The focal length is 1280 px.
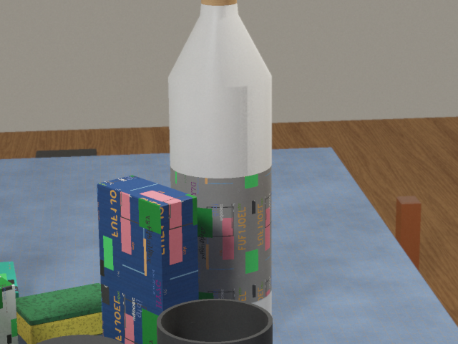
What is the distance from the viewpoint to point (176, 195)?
3.313ft

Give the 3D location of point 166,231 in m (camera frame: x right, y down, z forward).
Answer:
(-0.048, 0.046, 0.993)

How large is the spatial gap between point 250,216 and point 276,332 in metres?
0.125

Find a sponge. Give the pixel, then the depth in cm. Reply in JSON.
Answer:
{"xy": [60, 313], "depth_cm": 112.5}

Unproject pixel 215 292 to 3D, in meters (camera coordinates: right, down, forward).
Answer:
(-0.011, 0.103, 1.100)

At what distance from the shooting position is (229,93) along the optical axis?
1.053 meters

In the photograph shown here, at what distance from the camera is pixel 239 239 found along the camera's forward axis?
3.574 ft

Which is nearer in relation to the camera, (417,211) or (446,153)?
(417,211)

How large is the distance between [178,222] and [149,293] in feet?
0.209

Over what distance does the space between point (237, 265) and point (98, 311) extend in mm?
138

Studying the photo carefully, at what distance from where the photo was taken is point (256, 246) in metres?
1.101

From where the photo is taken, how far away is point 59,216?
1479 mm

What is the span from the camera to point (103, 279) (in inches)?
41.88

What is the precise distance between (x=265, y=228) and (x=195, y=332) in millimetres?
176

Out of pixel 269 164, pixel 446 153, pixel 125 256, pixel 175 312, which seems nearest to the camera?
pixel 175 312

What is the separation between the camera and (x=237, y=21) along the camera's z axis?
1069 mm

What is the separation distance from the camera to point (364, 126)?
5602 mm
